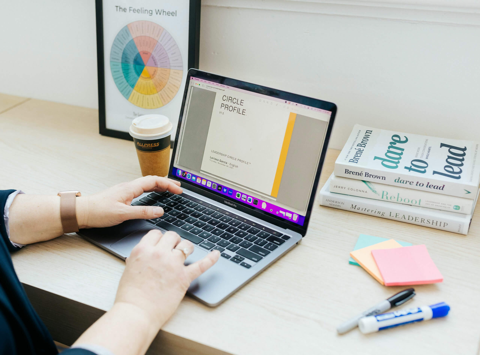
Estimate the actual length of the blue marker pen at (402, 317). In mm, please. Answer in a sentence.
Lengthwise, the blue marker pen at (402, 317) comes in at around 108 mm.

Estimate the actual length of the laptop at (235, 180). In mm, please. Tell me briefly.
Lengthwise, the laptop at (235, 180) comes in at around 322 mm.

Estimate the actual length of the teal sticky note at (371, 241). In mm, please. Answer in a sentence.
Lengthwise, the teal sticky note at (371, 241) comes in at around 81 mm.

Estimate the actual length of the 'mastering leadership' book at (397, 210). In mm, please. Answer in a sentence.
Lengthwise, the 'mastering leadership' book at (397, 210) comes in at around 226 mm.

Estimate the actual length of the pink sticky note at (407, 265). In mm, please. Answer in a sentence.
Lengthwise, the pink sticky note at (407, 265) comes in at around 90 mm.

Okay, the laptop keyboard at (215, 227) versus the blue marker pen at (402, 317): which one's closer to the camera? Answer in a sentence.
Of the laptop keyboard at (215, 227) and the blue marker pen at (402, 317), nearest the camera position is the blue marker pen.

